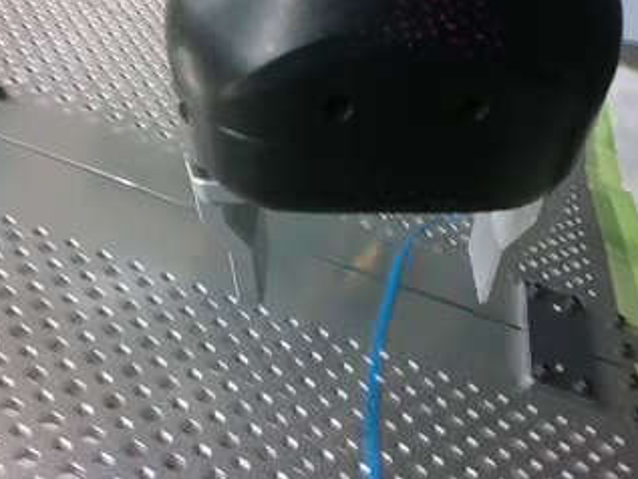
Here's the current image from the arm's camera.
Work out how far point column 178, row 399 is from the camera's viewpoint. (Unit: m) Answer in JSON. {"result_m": 0.314}
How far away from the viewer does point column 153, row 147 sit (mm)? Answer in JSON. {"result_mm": 463}
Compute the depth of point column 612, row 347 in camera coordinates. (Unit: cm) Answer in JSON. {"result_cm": 44.5}
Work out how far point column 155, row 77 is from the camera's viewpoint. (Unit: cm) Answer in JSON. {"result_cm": 53.7}
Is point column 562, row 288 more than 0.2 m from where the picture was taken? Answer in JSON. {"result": true}
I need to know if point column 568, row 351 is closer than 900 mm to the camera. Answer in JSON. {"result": true}
